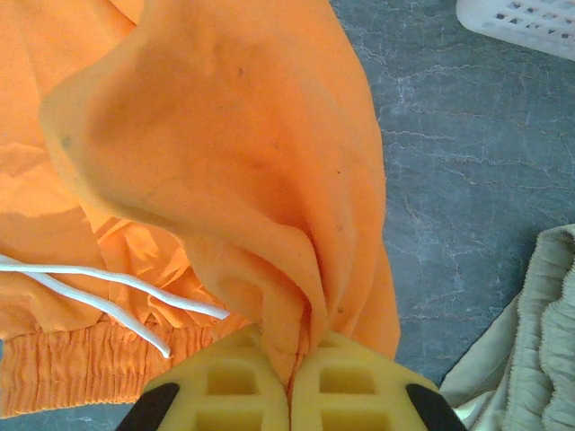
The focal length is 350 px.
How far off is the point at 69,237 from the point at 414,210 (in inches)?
8.41

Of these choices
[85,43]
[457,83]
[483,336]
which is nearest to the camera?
[85,43]

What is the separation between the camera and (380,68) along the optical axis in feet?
0.800

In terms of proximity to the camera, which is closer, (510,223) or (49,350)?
(49,350)

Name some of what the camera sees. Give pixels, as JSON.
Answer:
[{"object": "orange cloth", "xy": [234, 135]}]

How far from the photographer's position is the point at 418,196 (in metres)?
0.235

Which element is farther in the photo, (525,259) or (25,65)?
(525,259)

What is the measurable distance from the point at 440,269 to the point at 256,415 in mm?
202

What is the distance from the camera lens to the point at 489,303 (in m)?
0.229

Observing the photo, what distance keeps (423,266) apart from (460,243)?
0.097ft

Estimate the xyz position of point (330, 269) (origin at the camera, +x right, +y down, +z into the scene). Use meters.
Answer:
(0.008, 0.012, 0.074)

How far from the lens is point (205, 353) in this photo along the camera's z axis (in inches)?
2.99

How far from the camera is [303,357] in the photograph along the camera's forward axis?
0.072m

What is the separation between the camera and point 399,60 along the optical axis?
24.5cm

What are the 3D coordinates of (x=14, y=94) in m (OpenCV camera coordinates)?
(-0.155, -0.066, 0.195)

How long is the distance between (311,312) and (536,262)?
0.215 meters

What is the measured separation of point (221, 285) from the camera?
72mm

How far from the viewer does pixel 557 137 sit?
0.798 feet
